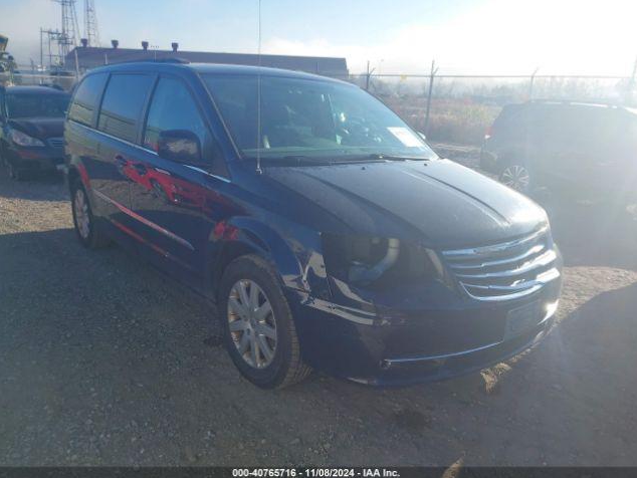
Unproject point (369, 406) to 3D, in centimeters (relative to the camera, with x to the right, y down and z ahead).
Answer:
(30, 99, 296)

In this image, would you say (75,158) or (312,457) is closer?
(312,457)

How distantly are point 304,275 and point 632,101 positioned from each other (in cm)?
1322

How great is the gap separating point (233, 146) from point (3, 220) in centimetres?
497

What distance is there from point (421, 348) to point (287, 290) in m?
0.74

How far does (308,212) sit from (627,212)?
24.9ft

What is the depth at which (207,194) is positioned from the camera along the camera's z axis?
10.6 feet

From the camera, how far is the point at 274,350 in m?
2.84

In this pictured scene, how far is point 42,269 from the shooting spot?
4.90 metres

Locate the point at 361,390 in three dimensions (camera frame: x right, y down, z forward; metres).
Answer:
(0.27, 0.94, 3.12)

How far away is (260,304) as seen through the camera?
2923mm

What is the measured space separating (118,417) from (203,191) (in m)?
1.44

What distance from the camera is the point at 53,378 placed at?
3115 mm

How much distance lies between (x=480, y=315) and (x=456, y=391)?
818mm

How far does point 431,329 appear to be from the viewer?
2.43m

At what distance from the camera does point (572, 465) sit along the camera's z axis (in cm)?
253

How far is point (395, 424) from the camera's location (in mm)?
2798

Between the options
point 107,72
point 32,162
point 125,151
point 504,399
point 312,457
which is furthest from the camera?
point 32,162

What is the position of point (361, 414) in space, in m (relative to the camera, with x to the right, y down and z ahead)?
(0.25, 1.01, 2.88)

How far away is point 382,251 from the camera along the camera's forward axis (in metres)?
2.56

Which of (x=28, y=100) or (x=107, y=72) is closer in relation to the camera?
(x=107, y=72)

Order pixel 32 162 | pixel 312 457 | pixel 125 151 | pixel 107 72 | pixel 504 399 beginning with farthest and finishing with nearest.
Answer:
pixel 32 162 → pixel 107 72 → pixel 125 151 → pixel 504 399 → pixel 312 457
